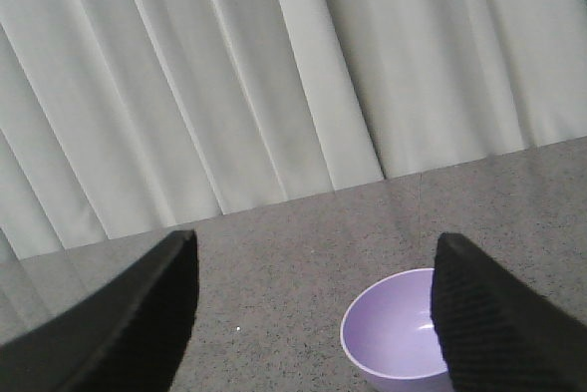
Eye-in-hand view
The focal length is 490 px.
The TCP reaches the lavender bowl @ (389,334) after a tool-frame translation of 0.070 m to the right, 0.262 m down and 0.265 m forward.
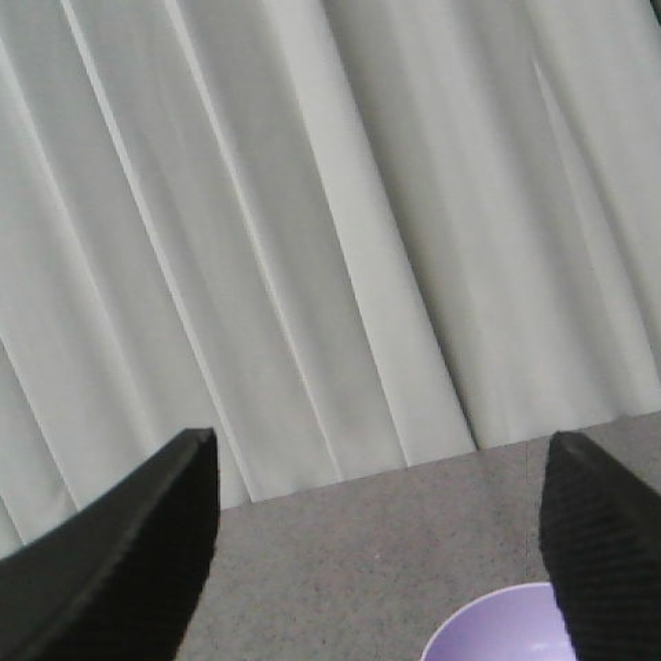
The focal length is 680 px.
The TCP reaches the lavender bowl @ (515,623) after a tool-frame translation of 0.092 m to the right, 0.297 m down and 0.256 m forward.
